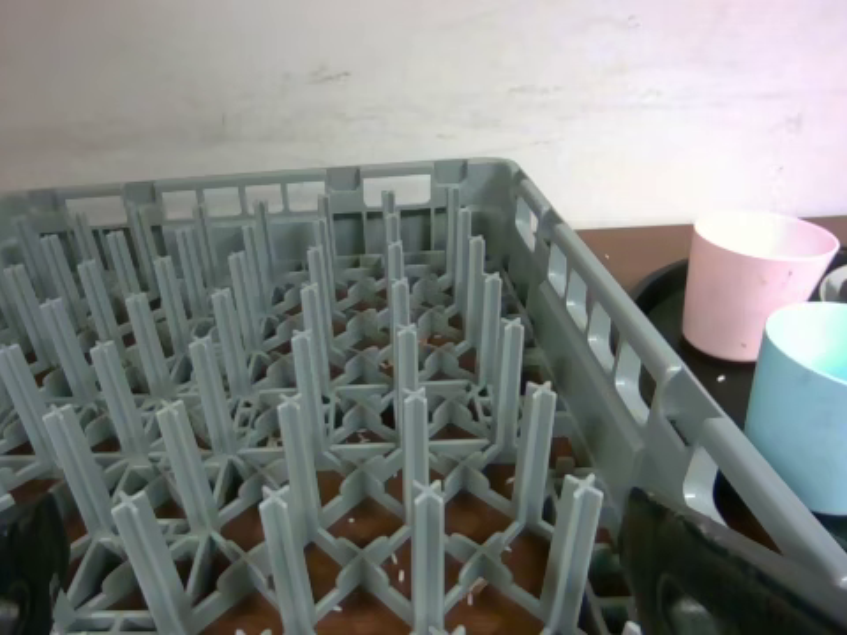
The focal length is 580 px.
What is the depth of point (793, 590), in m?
0.06
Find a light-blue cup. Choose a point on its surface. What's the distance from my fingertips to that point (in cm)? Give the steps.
Where the fingertips would meet: at (341, 521), depth ≈ 9.5 cm
Light-blue cup: at (830, 397), depth ≈ 24.2 cm
Forward = object depth - fingertip depth = 24.2 - 9.5 = 14.7 cm
Right of the fingertips ≈ 20.7 cm
Down from the fingertips ≈ 0.0 cm
Distance = √(forward² + right² + down²) = √(14.7² + 20.7² + 0.0²) = 25.4 cm
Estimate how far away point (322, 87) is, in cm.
55.2
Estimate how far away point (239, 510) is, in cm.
29.8
